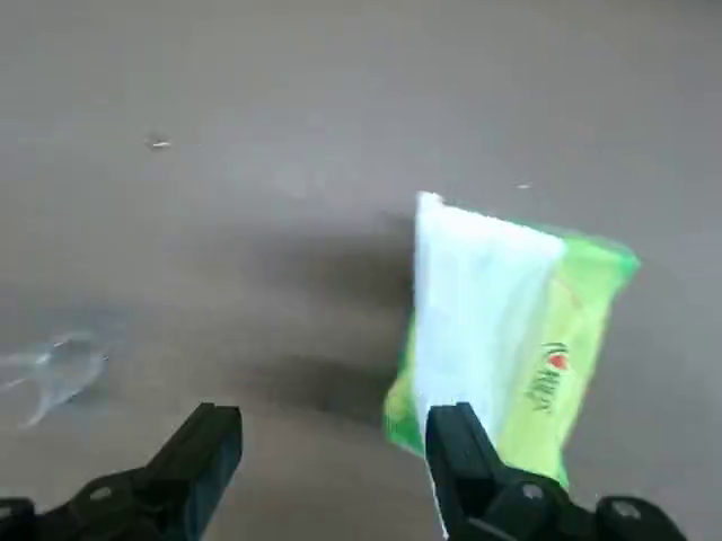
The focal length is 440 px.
Which one is closer up, pixel (x=58, y=133) or the green tissue pack @ (x=530, y=339)? Tell me briefly.
Going with the green tissue pack @ (x=530, y=339).
From where this photo was taken, how far away is pixel (x=98, y=132)? Give it in cm. Tell me briefly.
25.6 cm.
Compute the norm of the vector from pixel (x=98, y=132) to the green tissue pack @ (x=530, y=339). Give it in cm. Tell me briefly.
I get 26.5 cm.
Please compute the straight-line distance between pixel (x=542, y=144) and pixel (x=69, y=77). Give it in cm. Tell me briefly.
They're about 27.9 cm apart.
